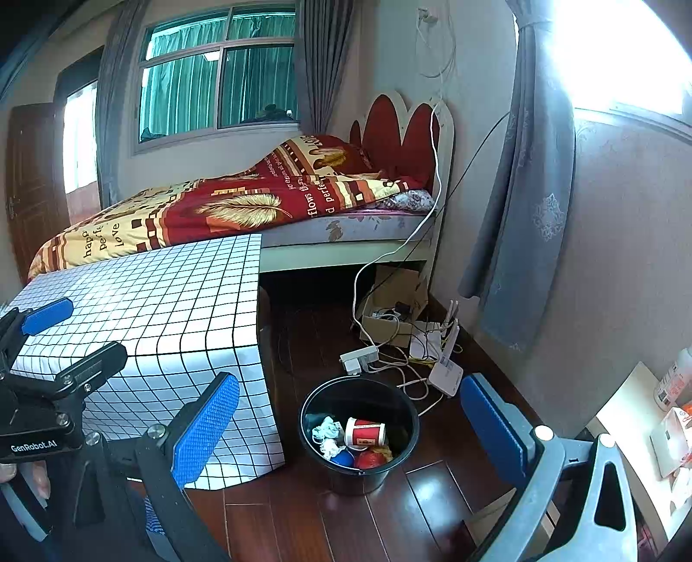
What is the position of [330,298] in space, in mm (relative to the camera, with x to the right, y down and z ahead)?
(-89, 2, 1316)

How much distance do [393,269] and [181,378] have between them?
3.175 feet

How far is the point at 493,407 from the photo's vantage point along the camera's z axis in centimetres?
8.1

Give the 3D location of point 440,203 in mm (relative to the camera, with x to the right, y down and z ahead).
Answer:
(382, -390, 1005)

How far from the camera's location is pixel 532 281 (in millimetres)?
495

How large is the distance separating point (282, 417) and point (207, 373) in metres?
0.423

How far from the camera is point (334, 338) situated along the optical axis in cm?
105.9

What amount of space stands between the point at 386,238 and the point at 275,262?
1.431 ft

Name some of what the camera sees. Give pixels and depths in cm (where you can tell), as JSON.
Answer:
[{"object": "red-and-white paper cup", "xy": [366, 433], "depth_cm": 51.6}, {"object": "round black plastic bucket", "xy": [405, 437]}, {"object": "dark wooden floor", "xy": [389, 519], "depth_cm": 47.0}]

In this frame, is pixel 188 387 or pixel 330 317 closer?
pixel 188 387

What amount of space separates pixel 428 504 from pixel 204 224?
105.8 cm

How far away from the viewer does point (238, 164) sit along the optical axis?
74.94 inches

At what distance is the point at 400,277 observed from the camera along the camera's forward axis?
1.168 m

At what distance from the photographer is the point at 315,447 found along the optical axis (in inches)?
21.01

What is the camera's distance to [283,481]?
549mm

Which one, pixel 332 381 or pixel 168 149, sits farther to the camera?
pixel 168 149

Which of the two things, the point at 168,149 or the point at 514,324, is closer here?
the point at 514,324

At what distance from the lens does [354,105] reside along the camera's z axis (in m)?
1.845
